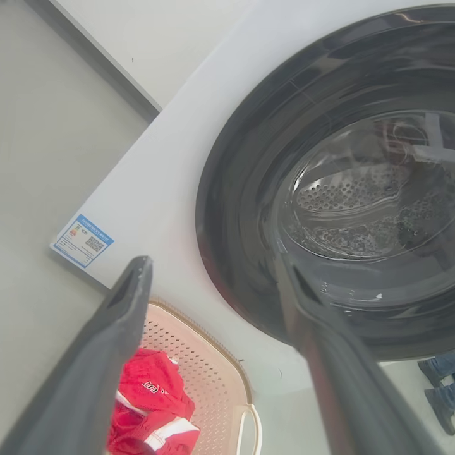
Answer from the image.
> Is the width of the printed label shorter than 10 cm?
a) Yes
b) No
a
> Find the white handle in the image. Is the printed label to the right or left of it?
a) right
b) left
b
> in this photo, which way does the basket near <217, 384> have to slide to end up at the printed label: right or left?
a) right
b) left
b
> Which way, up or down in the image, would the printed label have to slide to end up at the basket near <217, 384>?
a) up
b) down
b
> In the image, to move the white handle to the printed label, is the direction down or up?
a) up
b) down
a
